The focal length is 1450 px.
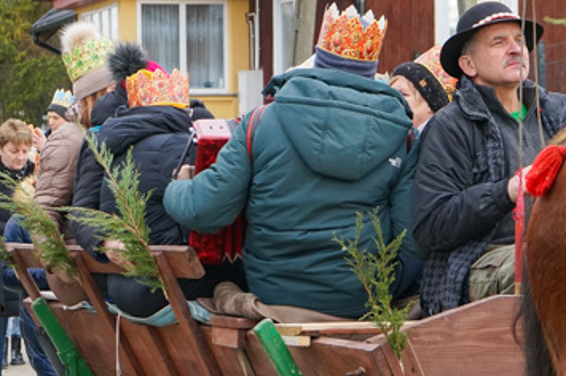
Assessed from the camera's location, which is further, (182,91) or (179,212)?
(182,91)

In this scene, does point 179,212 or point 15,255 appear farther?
point 15,255

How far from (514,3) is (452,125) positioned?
15184 mm

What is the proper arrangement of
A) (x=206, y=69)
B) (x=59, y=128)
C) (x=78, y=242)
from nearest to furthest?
(x=78, y=242) < (x=59, y=128) < (x=206, y=69)

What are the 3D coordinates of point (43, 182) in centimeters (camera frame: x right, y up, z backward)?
(-124, 3, -751)

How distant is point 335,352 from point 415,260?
39.0 inches

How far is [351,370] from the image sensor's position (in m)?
4.16

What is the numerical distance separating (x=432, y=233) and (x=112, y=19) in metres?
16.7

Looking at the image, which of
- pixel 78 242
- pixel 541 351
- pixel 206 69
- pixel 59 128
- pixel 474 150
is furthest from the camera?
pixel 206 69

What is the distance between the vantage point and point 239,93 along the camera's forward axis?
68.4 feet

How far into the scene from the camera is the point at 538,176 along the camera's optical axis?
3.62m

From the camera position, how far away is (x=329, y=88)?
4801 millimetres

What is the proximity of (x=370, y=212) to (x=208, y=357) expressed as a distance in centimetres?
77

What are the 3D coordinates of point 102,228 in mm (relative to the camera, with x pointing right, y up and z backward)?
(-669, -151, -5381)

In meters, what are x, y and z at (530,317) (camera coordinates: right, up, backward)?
(0.64, -0.33, -3.76)

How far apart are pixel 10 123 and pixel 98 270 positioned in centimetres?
567

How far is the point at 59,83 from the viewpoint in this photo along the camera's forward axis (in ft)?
110

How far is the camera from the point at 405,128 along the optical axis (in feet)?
16.1

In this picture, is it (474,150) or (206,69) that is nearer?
(474,150)

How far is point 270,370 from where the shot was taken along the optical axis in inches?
182

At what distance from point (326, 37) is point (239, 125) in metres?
0.54

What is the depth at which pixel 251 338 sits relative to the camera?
4664mm

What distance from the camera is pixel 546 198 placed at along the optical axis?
3618 millimetres
